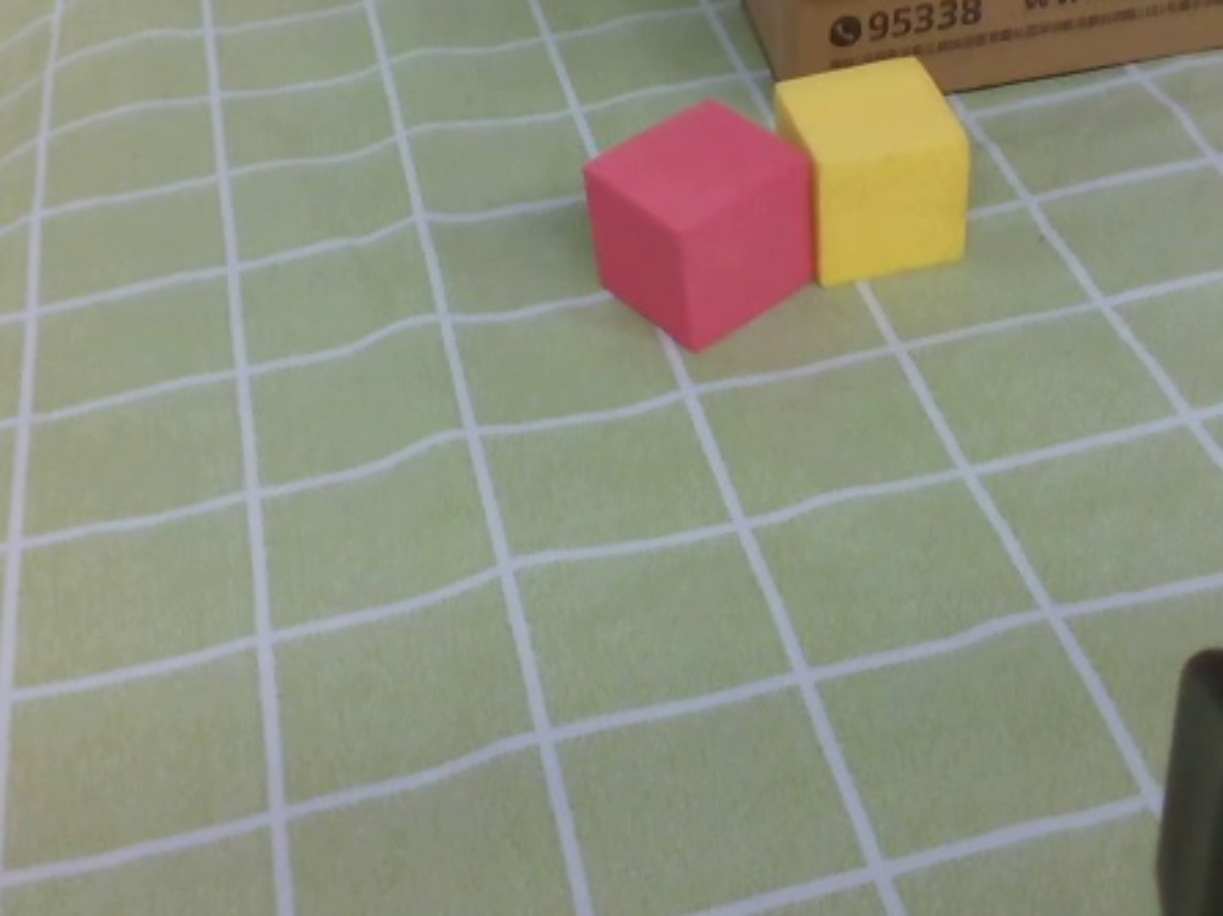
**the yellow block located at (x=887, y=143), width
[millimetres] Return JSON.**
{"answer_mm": 38}

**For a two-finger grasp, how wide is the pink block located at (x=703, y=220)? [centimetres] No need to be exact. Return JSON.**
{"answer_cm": 6}

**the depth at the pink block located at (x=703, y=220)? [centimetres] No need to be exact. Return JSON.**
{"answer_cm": 37}

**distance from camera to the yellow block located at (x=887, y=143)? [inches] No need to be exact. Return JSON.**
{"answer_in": 15}

